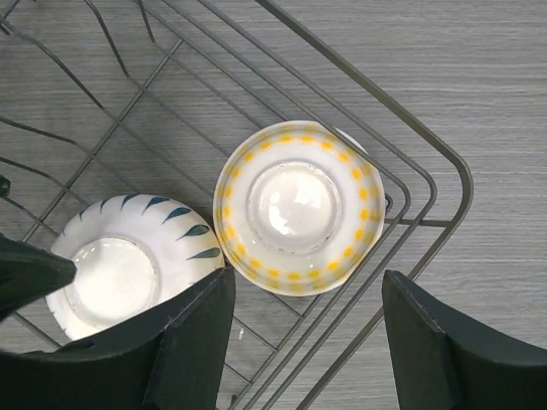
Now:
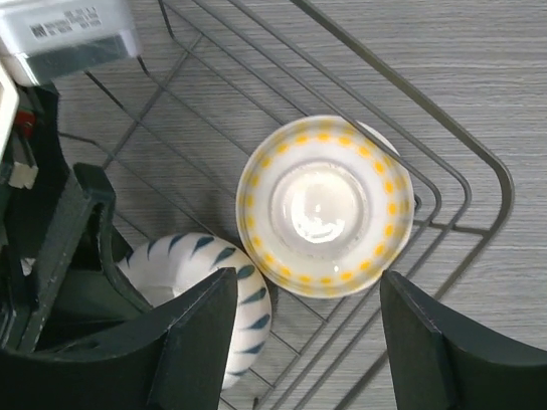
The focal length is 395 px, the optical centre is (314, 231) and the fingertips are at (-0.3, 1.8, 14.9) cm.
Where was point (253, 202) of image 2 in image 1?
[232, 194]
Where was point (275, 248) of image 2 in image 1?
[247, 240]
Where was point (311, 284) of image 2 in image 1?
[278, 279]
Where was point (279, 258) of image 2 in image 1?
[250, 250]
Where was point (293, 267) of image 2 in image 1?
[263, 260]
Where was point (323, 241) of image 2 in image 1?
[295, 237]
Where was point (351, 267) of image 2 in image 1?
[319, 266]
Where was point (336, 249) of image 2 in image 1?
[307, 246]
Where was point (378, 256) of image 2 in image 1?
[346, 258]
